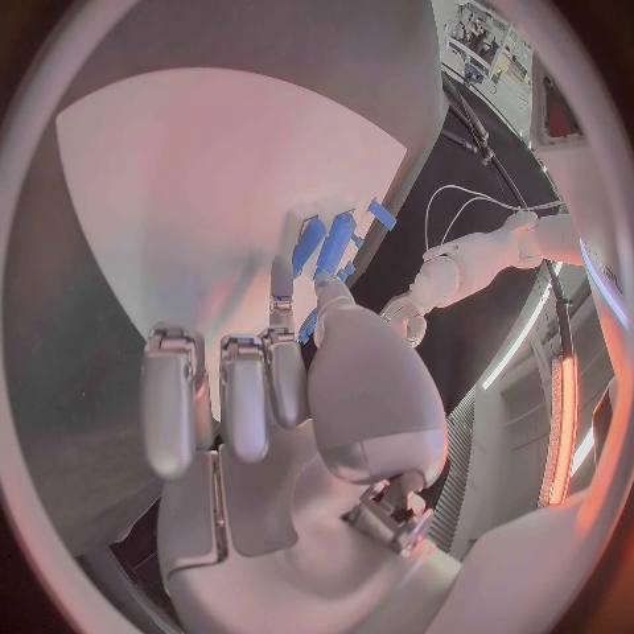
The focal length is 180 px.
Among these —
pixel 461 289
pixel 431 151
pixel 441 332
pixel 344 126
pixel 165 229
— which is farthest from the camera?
pixel 441 332

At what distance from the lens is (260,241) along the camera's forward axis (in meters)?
0.112

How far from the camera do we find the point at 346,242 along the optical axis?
6.04 inches

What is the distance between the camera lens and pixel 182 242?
6.5cm

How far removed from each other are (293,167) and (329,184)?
5.0 cm

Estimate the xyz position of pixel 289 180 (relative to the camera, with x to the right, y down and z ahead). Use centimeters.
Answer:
(-1.3, -6.7, 9.8)

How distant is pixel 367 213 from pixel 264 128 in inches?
9.32

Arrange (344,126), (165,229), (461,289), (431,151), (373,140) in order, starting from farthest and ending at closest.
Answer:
1. (431,151)
2. (461,289)
3. (373,140)
4. (344,126)
5. (165,229)

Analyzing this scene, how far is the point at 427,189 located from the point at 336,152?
648 millimetres

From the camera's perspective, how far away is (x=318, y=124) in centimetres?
8.5

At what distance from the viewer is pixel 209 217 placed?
7.0 cm

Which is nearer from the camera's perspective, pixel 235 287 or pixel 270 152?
pixel 270 152

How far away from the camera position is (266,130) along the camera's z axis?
0.064 metres

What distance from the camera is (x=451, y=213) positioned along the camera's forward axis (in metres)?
0.502

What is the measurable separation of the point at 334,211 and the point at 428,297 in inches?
12.53

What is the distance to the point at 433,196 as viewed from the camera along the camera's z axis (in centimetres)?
51.2

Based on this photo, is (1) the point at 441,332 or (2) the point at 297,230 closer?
(2) the point at 297,230

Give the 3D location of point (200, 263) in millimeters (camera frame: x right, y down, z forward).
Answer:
(-58, -22, 81)

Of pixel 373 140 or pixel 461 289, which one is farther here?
pixel 461 289

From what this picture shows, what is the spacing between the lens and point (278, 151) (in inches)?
3.06

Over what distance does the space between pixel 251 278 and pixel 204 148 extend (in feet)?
0.275

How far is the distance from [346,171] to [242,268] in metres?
0.116

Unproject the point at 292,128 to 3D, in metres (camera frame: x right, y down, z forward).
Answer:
(-0.010, -0.080, 0.074)
